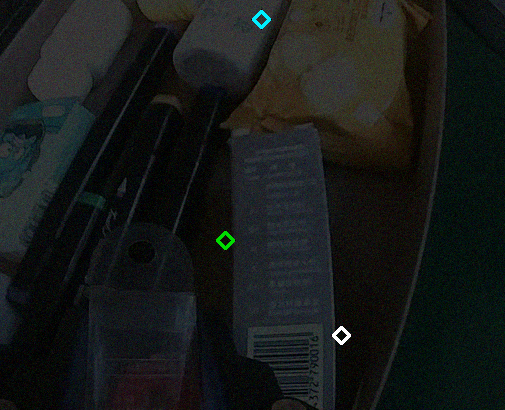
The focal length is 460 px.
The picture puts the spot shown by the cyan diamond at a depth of 6.8 inches.
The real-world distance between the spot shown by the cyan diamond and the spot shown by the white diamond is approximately 4.7 inches.
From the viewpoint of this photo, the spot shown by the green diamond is 6.3 inches away.
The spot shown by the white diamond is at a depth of 5.3 inches.
